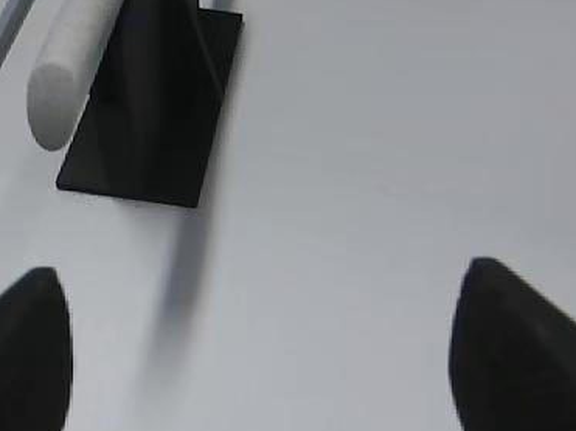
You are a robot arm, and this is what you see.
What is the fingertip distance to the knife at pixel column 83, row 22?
The gap is 198 mm.
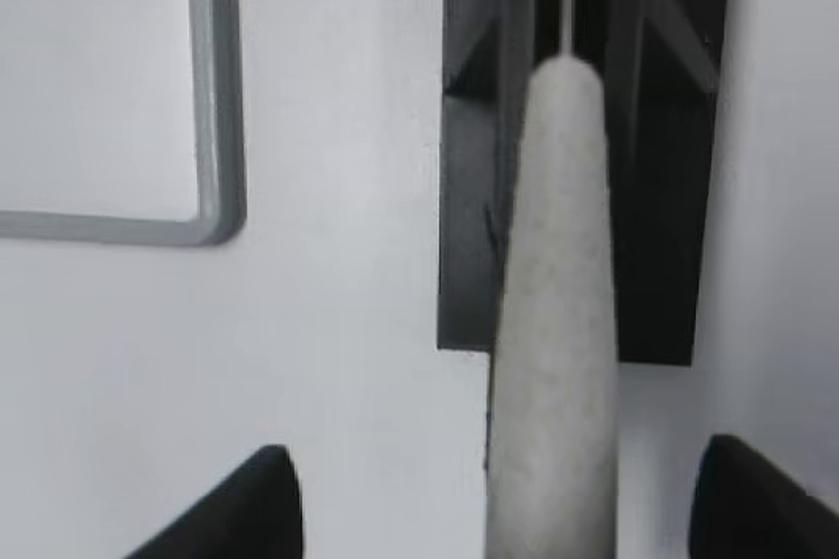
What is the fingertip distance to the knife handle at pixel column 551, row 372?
The gap is 36 mm.
